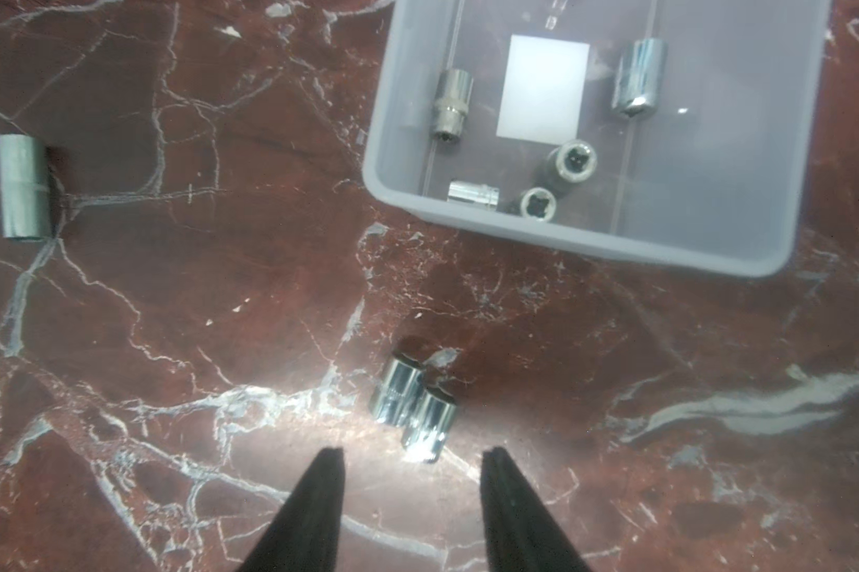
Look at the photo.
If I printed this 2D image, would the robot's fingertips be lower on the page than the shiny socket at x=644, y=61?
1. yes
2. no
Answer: 1
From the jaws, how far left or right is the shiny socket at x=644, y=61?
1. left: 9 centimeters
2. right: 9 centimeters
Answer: 2
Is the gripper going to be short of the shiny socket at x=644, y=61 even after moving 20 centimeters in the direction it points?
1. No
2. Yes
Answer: 1
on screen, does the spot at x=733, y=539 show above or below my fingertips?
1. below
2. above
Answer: 1
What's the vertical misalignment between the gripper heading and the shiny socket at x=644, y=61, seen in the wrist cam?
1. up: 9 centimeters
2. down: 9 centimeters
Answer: 1
